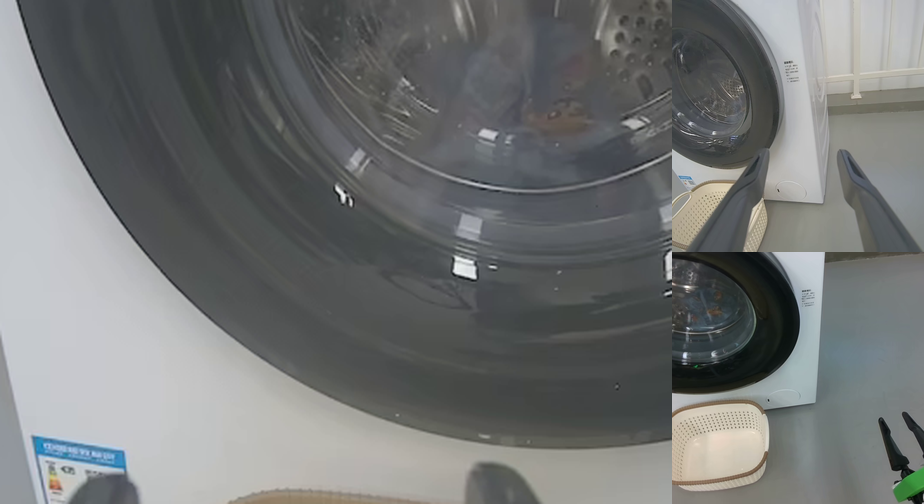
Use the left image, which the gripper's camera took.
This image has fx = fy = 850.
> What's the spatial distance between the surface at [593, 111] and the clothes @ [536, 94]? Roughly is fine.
3 cm
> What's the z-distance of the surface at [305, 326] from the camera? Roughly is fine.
44 cm
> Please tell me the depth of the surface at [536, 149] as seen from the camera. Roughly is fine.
45 cm
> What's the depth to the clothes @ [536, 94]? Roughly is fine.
45 cm
